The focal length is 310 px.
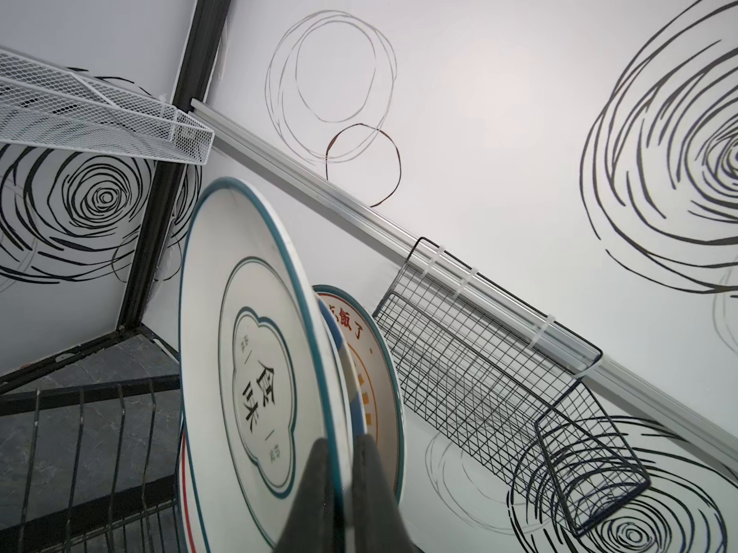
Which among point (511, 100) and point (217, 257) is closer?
point (217, 257)

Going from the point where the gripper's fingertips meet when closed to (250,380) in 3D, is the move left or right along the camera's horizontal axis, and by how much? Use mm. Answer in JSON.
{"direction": "left", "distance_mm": 55}

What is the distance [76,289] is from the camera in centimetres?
47.5

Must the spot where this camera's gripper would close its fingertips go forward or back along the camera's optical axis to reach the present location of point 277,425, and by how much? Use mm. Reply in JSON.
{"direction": "forward", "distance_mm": 52}

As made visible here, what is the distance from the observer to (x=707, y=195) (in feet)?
1.26

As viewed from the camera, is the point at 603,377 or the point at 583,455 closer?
the point at 603,377

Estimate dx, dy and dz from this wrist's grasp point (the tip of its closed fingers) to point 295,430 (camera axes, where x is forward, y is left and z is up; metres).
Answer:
(0.040, 0.023, -0.013)

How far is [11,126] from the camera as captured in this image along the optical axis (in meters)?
0.25

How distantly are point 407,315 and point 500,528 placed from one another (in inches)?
14.78

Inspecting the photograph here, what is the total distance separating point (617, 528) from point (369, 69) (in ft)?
2.35

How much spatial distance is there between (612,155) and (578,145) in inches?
1.46

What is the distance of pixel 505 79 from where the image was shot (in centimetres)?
40.2

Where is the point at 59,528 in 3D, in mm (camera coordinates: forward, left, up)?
(275, 303, -231)

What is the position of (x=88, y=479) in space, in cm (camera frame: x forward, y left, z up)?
(36.1, 35.8, -24.2)

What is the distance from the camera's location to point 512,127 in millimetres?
411

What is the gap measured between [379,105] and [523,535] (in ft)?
2.19

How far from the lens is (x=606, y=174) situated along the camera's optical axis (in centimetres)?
40.0

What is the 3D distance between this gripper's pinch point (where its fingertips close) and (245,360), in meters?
0.09

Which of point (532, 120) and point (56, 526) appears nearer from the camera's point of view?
point (56, 526)

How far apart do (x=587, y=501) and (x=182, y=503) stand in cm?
55.7

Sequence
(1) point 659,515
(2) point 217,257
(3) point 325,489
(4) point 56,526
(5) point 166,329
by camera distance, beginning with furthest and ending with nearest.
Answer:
(5) point 166,329, (1) point 659,515, (4) point 56,526, (2) point 217,257, (3) point 325,489

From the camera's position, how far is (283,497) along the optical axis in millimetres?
143

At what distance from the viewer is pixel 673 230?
1.300 feet

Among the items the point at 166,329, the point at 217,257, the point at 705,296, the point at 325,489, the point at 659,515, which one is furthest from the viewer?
the point at 166,329

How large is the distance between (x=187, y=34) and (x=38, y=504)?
0.60 metres

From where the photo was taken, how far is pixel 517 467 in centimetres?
50.9

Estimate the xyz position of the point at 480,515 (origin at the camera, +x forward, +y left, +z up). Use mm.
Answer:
(538, -183, -375)
